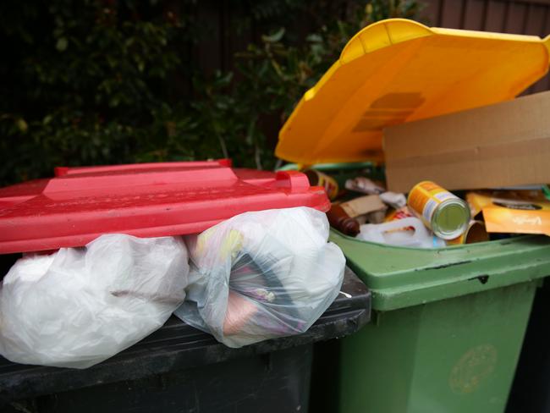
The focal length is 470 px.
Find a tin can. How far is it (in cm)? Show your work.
Position in the image: (439, 210)
Opposite edges: (412, 189), (465, 230)
Size in pixels = √((465 - 412)² + (230 - 189)²) = 67 px
Actual size ≈ 11.7 cm
Distance from the camera = focal length × actual size / size in pixels = 470 × 11.7 / 67 = 82.1 cm
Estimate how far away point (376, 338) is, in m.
0.77
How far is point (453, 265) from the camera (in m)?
0.73
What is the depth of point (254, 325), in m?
0.59
